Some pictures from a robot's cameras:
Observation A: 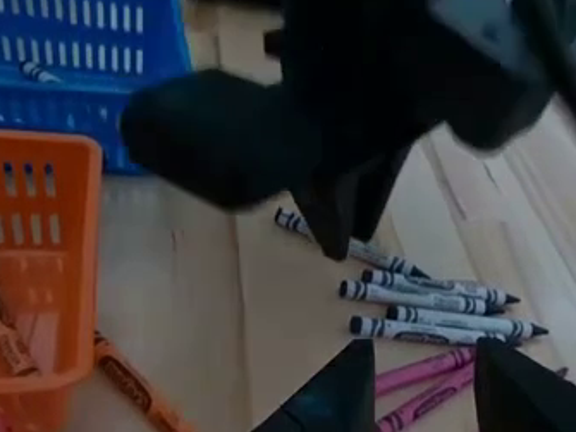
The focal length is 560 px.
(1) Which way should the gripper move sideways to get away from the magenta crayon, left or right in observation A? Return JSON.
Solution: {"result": "left"}
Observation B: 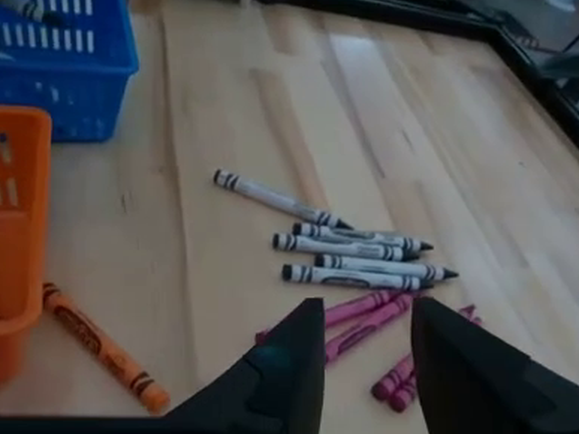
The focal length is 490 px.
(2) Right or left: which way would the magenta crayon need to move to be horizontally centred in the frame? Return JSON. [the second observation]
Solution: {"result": "left"}
